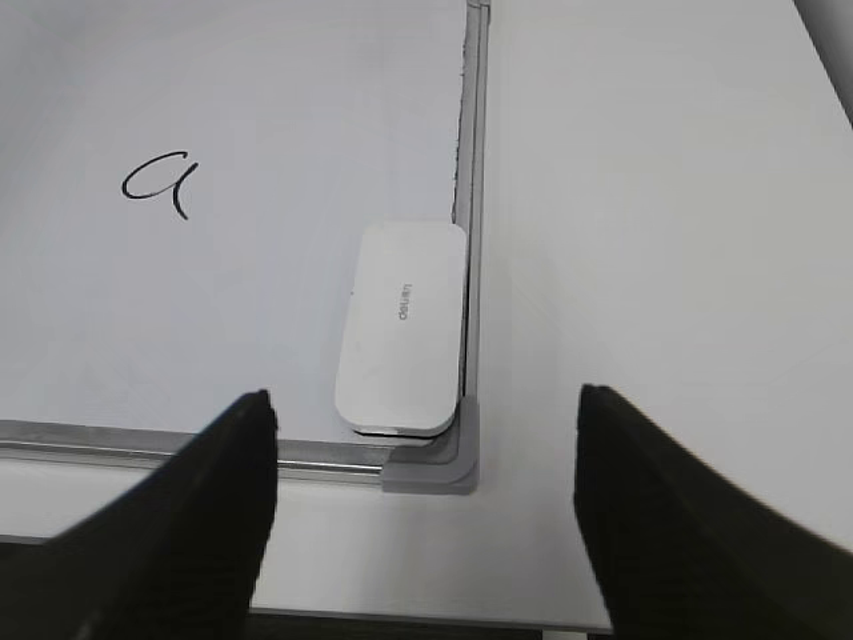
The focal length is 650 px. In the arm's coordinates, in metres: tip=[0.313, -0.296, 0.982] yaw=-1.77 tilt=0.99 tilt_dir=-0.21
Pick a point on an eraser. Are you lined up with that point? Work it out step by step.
Eraser: at (401, 330)
Spot straight below the gripper: (409, 602)
Error right in the picture ≈ -0.003 m
Error up in the picture ≈ 0.128 m
Picture right, in the arm's axes = (cos(yaw), sin(yaw)) = (cos(-1.77), sin(-1.77)) = (-0.198, -0.980)
Picture up, in the arm's axes = (-sin(yaw), cos(yaw)) = (0.980, -0.198)
Move = error right × picture right + error up × picture up = -0.003 × (-0.198, -0.980) + 0.128 × (0.980, -0.198) = (0.126, -0.022) m
New position = tip + move = (0.313, -0.296) + (0.126, -0.022) = (0.439, -0.318) m
Distance to move = √(0.126² + (-0.022)²) = 0.128 m
Lined up (within 0.02 m)? 0.128 ≥ 0.02, so no
